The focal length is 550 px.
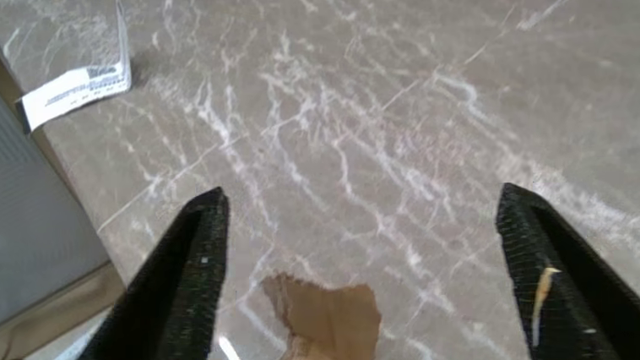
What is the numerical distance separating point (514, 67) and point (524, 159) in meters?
0.08

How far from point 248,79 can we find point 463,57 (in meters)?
0.14

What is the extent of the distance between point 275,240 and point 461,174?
0.10 m

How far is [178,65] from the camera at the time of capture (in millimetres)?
376

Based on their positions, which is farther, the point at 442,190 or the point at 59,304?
the point at 59,304

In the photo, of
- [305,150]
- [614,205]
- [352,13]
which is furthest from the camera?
[352,13]

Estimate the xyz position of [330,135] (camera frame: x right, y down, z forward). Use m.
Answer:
(0.006, -0.025, 0.312)

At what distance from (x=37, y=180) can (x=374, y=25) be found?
2.824ft

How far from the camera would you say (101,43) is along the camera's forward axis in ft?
1.33

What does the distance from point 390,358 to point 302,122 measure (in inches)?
6.05

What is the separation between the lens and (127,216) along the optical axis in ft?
0.94

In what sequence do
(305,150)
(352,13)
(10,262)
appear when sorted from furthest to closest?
(10,262), (352,13), (305,150)

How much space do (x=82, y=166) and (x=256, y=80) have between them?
11.8 centimetres

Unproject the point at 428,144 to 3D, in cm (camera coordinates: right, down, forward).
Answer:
(5.8, -1.9, 29.8)

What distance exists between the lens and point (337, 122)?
1.043 ft

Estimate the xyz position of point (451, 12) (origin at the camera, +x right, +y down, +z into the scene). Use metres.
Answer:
(0.089, -0.114, 0.382)

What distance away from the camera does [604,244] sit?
0.802 ft

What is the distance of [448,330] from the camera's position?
22.4 cm

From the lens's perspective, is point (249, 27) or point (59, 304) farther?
point (59, 304)

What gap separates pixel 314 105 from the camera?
1.085ft

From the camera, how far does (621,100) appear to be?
12.00 inches

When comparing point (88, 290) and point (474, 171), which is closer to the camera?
point (474, 171)

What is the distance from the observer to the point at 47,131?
34.4 centimetres
